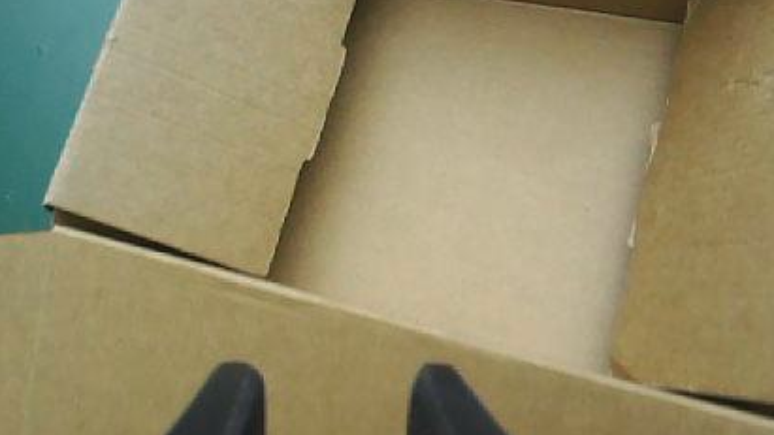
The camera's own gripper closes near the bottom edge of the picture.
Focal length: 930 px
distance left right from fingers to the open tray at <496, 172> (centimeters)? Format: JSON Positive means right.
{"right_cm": 7.8}

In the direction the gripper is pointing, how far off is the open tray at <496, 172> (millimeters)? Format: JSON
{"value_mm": 305}

